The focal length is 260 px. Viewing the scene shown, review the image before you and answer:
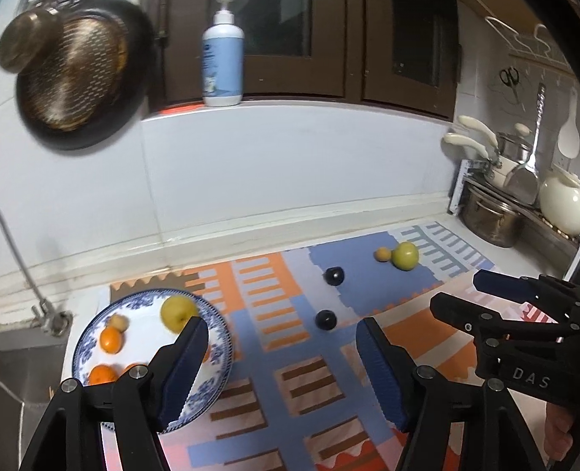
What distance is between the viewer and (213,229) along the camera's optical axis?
42.9 centimetres

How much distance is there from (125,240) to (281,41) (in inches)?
17.56

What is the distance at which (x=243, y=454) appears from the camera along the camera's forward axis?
175mm

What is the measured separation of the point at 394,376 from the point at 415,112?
2.120 feet

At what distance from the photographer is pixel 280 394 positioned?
0.236 metres

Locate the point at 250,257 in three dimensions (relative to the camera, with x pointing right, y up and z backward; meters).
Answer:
(-0.067, -0.037, -0.434)

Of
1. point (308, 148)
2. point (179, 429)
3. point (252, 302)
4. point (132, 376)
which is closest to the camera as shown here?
point (132, 376)

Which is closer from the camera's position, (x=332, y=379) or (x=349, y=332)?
(x=332, y=379)

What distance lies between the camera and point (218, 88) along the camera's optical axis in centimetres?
32.8

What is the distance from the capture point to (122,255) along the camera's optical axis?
0.367m

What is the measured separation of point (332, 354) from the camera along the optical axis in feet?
0.928

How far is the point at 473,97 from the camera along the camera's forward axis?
1.691 ft

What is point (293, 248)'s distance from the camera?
1.525ft

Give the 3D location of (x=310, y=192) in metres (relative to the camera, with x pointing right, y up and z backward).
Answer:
(0.038, 0.079, -0.472)

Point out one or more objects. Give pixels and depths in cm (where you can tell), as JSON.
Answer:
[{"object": "white kettle", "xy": [564, 204]}, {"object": "curved tap", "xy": [8, 237]}, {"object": "pump bottle", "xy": [223, 58], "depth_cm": 30.2}, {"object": "pan", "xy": [74, 73]}]

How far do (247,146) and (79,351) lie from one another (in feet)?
1.270

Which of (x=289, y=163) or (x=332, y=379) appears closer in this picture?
(x=332, y=379)

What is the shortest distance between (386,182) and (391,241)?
131mm
